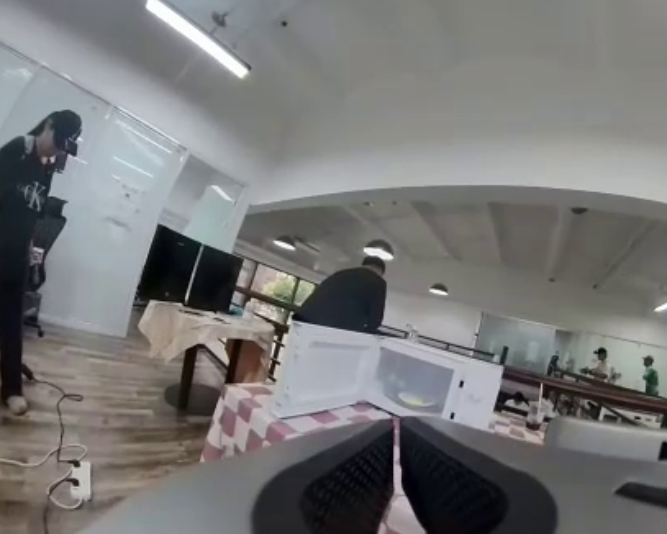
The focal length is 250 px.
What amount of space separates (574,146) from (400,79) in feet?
6.779

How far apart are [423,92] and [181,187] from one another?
3.046 meters

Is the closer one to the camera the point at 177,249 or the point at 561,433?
the point at 561,433

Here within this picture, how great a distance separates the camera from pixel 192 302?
6.007 ft

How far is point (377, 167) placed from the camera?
86.10 inches

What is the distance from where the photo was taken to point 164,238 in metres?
1.570

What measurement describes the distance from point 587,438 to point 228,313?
218.0 centimetres

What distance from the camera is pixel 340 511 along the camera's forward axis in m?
0.057

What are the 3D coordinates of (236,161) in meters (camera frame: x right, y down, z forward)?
(-1.365, -1.475, 3.382)

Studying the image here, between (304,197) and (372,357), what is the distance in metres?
2.372

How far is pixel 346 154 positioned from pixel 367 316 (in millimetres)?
1865

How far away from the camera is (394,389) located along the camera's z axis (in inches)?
33.90

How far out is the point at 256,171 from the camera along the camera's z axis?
3.595 meters

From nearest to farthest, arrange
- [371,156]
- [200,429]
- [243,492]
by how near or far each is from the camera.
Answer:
[243,492], [200,429], [371,156]

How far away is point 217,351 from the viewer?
135.73 inches

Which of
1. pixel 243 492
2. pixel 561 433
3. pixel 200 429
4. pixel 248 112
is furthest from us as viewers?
pixel 248 112

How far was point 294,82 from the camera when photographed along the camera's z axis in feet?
9.711

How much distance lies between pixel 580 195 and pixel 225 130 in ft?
12.733

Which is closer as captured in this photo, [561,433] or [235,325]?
[561,433]

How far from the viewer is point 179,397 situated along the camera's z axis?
168.7cm

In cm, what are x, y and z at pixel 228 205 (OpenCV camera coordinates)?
(-151.4, -89.4, 355.3)

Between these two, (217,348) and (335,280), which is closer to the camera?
(335,280)

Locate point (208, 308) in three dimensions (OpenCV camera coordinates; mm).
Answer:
(-1000, 309, 1915)
